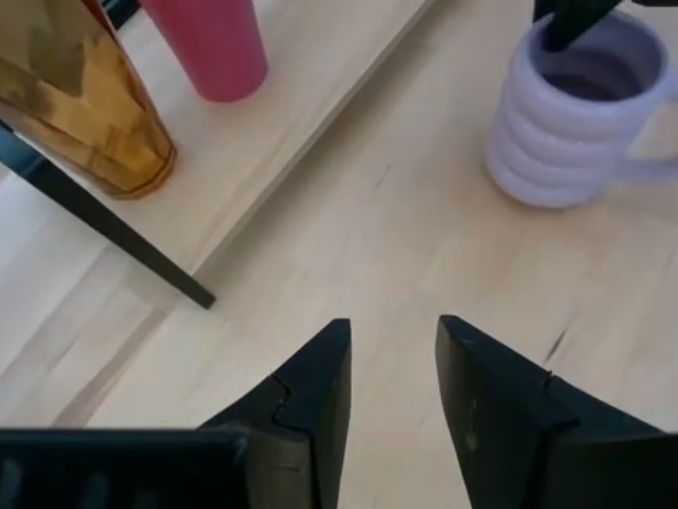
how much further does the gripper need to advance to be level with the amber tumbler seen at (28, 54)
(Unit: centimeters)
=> It's 11.8 cm.
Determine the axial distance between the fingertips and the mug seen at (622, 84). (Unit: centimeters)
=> 19.7 cm.
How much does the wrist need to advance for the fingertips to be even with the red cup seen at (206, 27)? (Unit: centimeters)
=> 21.4 cm along the approach axis.
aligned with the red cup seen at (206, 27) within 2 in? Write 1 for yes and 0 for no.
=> 0
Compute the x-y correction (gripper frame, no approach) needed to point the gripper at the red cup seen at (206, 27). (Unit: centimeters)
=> The alignment correction needed for the red cup seen at (206, 27) in gripper coordinates is 9.4 cm to the left and 9.4 cm up.
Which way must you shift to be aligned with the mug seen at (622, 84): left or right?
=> Right, no doubt.
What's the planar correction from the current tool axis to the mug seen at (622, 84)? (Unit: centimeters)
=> The in-plane displacement from the gripper axis to the mug seen at (622, 84) amounts to 15.9 cm to the right and 6.1 cm up.
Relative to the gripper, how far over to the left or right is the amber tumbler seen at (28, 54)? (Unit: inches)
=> Roughly 5.8 in to the left for the amber tumbler seen at (28, 54).
